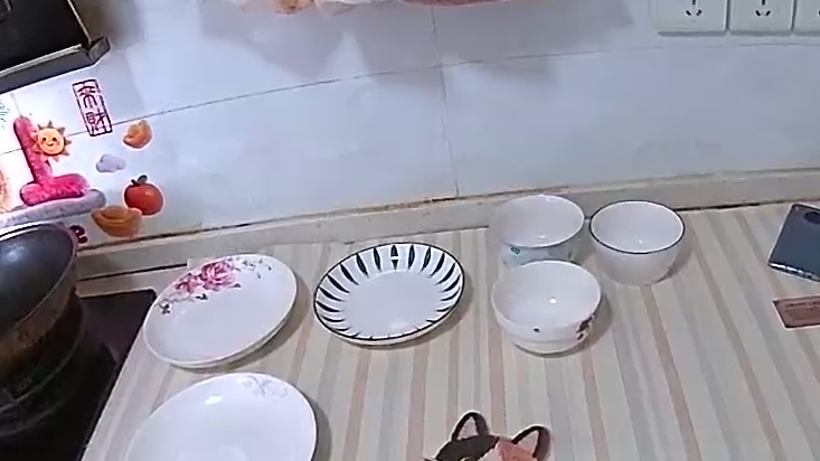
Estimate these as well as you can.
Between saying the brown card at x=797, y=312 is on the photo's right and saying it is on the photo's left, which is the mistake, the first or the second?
the second
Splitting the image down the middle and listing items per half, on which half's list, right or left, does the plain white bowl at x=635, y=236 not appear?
left
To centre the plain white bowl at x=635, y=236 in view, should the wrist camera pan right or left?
right
